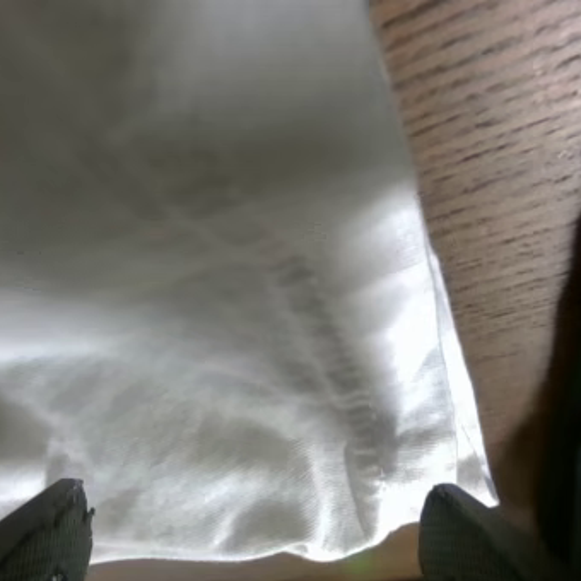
how much do we shift the wrist sideways to center the fingers on the white cloth @ column 76, row 270
Use a full sentence.
Answer:
The side offset from the fingertips to the white cloth @ column 76, row 270 works out to 1.1 in to the left.
How far away along the pointing direction is the white cloth @ column 76, row 270 from the gripper fingertips? Use a full sentence.
Answer:
Depth-wise, along the approach, the white cloth @ column 76, row 270 lies in front of the fingers by 0.3 in.
